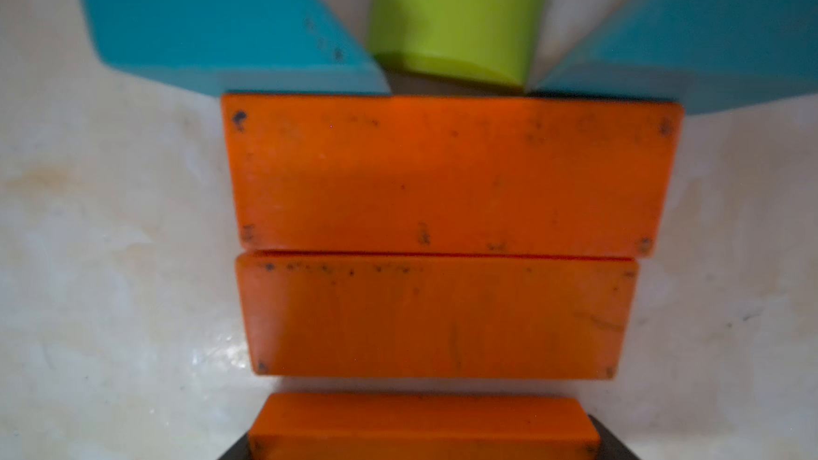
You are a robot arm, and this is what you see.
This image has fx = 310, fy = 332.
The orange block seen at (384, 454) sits 2 centimetres from the gripper's fingertips.
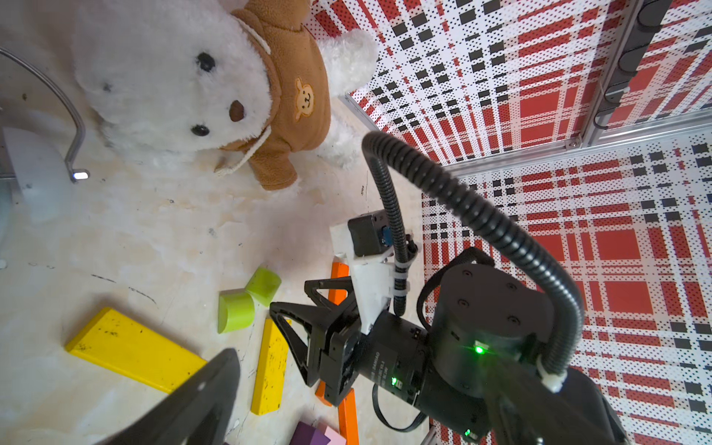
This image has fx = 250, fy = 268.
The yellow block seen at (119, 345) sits 19 centimetres from the gripper's fingertips.
